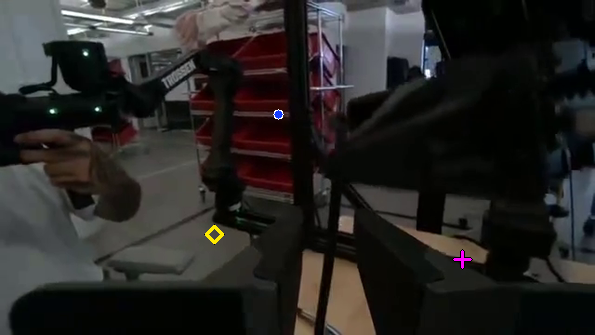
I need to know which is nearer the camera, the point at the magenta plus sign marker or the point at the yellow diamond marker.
the point at the magenta plus sign marker

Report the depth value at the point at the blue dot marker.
2252mm

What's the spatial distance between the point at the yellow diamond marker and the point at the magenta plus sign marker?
1997mm

